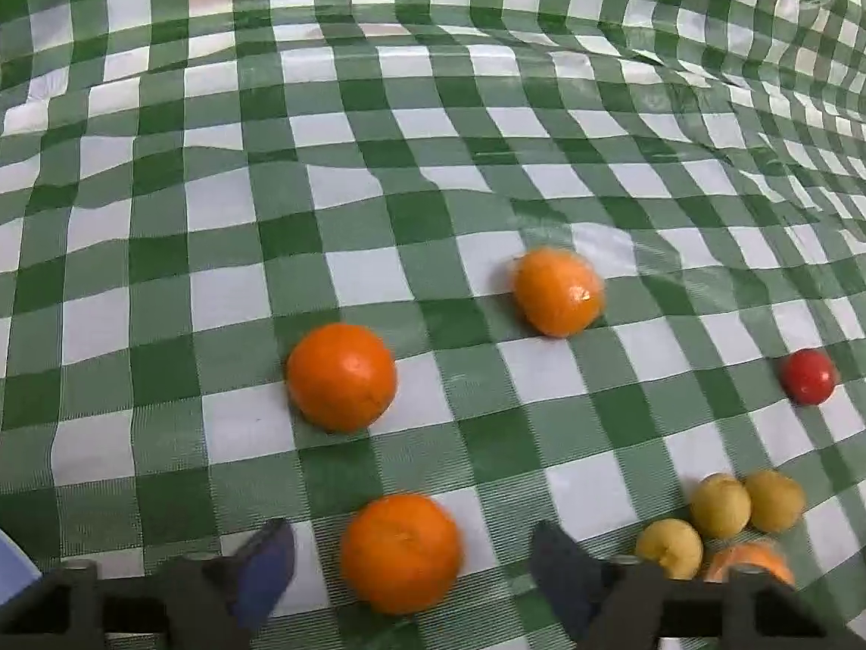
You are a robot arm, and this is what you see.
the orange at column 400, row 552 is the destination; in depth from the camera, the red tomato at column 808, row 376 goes closer
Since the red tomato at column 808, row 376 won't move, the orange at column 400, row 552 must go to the right in the image to meet it.
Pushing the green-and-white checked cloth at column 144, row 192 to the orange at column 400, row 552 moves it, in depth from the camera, closer
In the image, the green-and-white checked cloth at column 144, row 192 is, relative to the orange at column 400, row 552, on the left.
